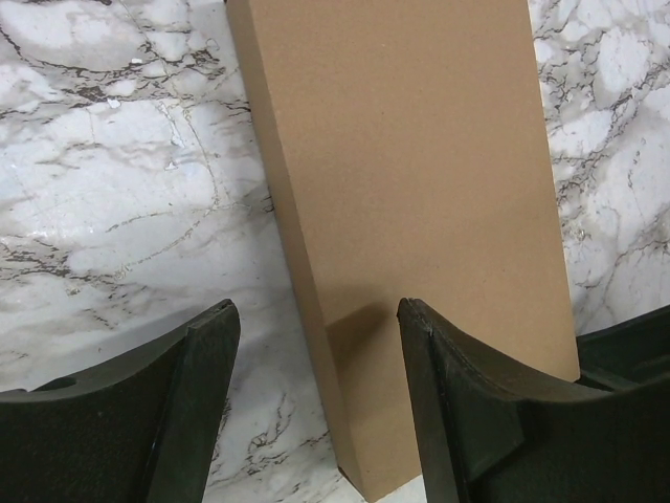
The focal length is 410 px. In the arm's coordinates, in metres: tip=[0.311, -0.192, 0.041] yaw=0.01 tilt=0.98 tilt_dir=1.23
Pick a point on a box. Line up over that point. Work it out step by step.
Box: pixel (396, 110)
Going straight down, the gripper lands at: (319, 308)
Offset right in the image ≈ 0.030 m
Offset up in the image ≈ 0.075 m
Image right, in the arm's axes = (cos(yaw), sin(yaw)) = (cos(0.01), sin(0.01)) = (1.000, 0.010)
Image up, in the arm's axes = (-sin(yaw), cos(yaw)) = (-0.010, 1.000)
Move = offset right × image right + offset up × image up = 0.030 × (1.000, 0.010) + 0.075 × (-0.010, 1.000) = (0.029, 0.075) m
Target = tip + move = (0.311, -0.192) + (0.029, 0.075) = (0.340, -0.117) m
Length of the move = √(0.029² + 0.075²) = 0.080 m
Already lined up (within 0.02 m)? 0.080 ≥ 0.02, so no
